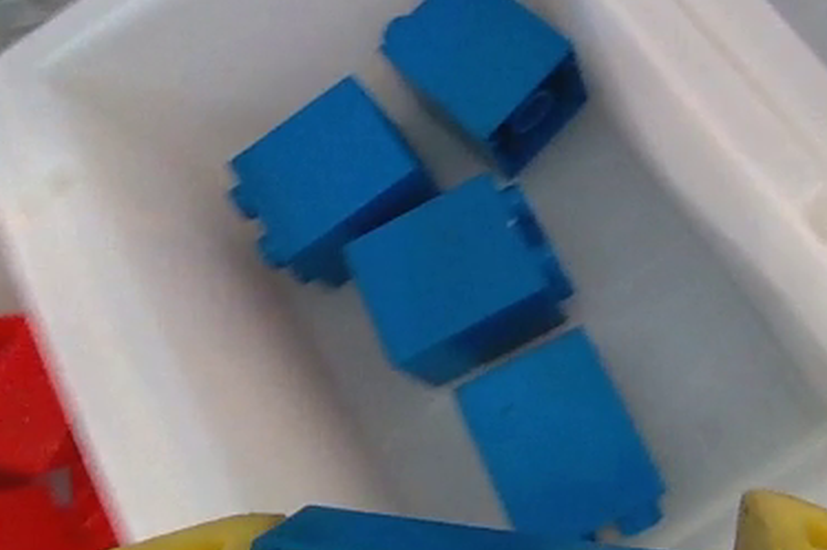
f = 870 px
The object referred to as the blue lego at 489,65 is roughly 1.9 inches long.
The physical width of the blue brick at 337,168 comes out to 1.7 inches.
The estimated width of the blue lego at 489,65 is 1.3 inches.
